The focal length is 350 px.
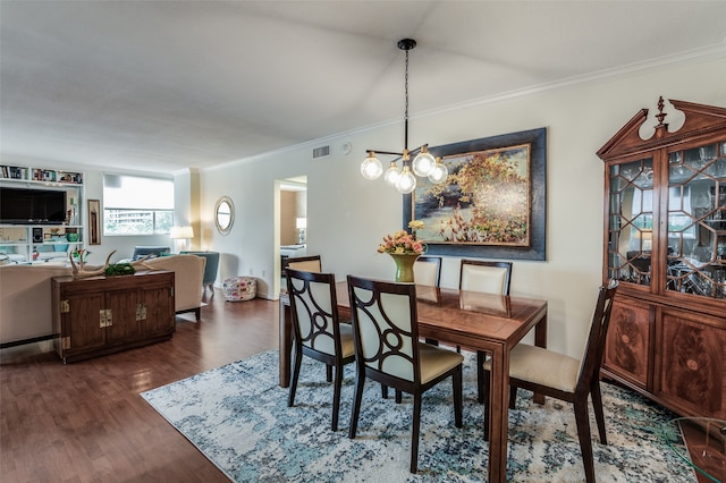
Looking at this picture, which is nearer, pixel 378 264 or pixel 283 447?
pixel 283 447

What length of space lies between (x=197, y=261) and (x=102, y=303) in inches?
51.0

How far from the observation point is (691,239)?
2158mm

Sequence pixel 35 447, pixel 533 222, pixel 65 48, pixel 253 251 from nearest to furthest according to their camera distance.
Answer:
1. pixel 35 447
2. pixel 65 48
3. pixel 533 222
4. pixel 253 251

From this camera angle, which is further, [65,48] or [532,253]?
[532,253]

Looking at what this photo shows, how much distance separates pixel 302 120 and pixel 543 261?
2939mm

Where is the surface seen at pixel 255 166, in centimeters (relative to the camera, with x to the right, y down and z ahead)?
(-186, -131, 602)

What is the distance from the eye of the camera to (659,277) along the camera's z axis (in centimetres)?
228

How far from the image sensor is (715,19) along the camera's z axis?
2.05 metres

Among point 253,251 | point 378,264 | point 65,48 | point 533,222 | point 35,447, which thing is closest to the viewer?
point 35,447

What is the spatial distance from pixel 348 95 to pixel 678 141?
2477 mm

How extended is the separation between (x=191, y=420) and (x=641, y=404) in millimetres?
3093

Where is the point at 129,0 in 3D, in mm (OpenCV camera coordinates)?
(-1268, -1311, 1887)

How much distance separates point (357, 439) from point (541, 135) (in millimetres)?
2835

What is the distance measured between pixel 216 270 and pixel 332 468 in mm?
5015

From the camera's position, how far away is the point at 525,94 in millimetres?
3139

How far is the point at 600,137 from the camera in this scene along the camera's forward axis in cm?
280

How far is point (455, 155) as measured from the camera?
11.7 ft

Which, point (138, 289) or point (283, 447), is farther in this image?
point (138, 289)

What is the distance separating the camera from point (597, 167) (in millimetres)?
2824

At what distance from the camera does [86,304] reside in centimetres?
326

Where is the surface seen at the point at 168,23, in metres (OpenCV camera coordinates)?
(-1.18, -1.32, 2.10)

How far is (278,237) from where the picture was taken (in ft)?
19.2
